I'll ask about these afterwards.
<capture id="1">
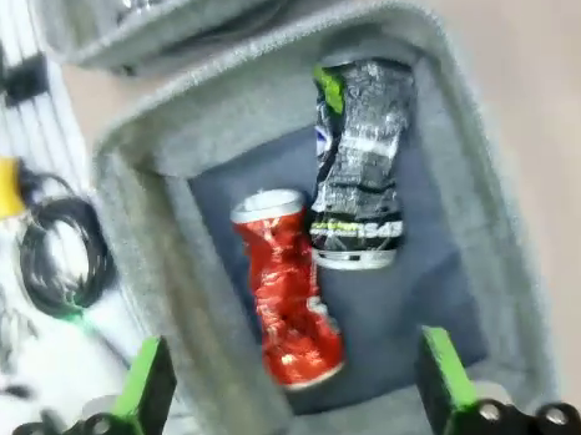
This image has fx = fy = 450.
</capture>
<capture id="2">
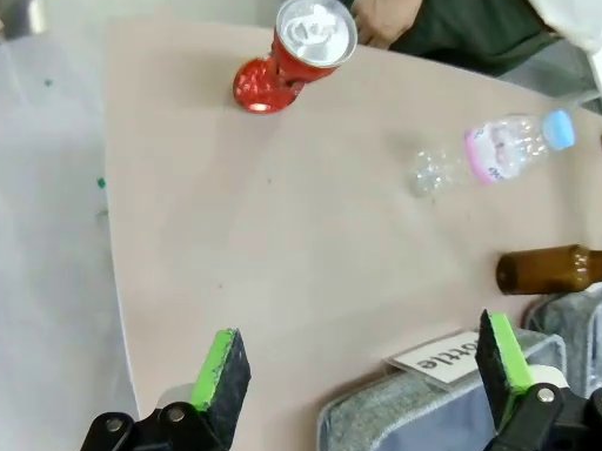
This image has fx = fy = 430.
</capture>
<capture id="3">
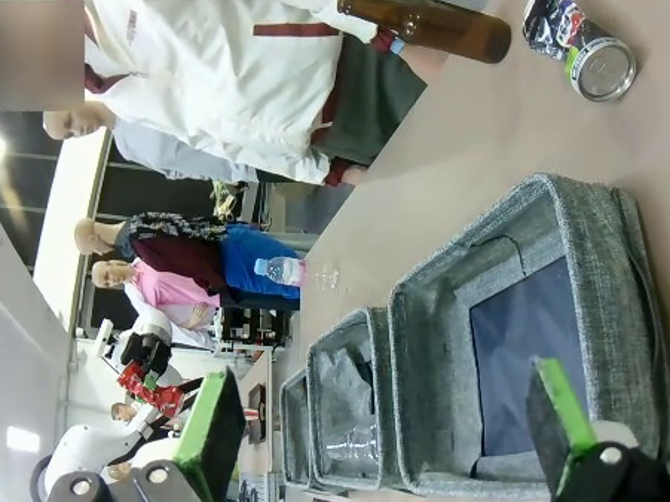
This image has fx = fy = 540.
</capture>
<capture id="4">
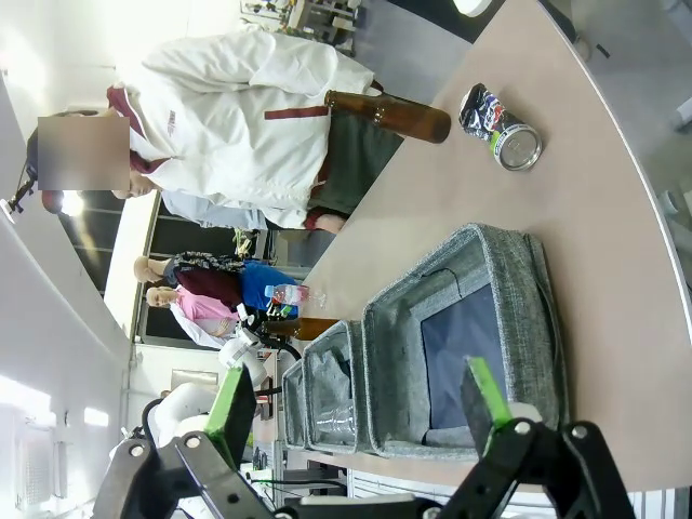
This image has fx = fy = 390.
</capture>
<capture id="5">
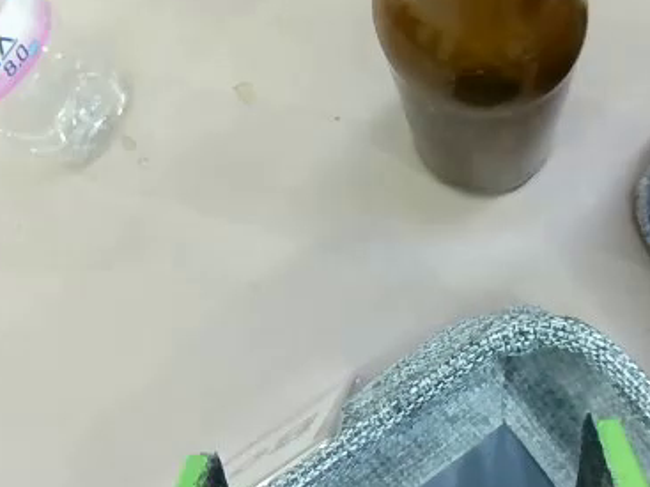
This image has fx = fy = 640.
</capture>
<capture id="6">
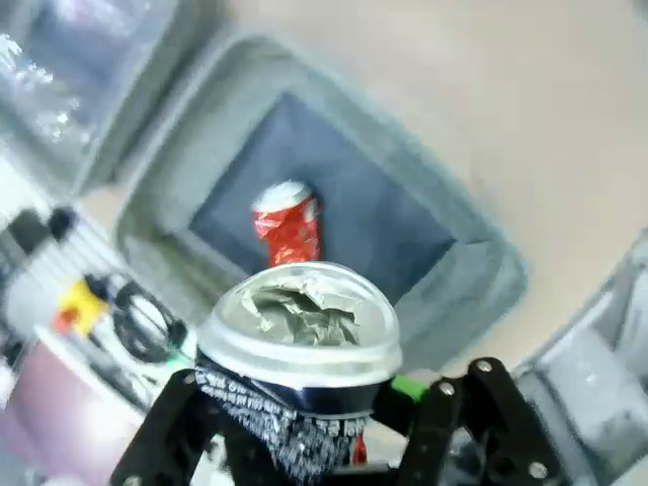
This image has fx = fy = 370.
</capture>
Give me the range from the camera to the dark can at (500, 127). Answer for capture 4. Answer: 385 mm
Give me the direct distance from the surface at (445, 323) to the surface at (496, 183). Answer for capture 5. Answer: 56 mm
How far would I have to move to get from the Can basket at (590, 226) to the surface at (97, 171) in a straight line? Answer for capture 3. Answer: 6566 mm
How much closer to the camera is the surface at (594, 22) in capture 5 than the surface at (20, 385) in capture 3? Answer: 3625 mm
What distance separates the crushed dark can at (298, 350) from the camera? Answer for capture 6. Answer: 96 mm
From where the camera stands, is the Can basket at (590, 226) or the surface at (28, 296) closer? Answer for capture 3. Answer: the Can basket at (590, 226)
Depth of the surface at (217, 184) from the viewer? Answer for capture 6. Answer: 324 mm
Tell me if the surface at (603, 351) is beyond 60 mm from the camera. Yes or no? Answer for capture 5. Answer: yes
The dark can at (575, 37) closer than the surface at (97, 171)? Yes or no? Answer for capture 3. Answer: yes
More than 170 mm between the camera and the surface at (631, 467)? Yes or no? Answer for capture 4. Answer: yes
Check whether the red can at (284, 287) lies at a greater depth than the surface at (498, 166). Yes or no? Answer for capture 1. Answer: yes
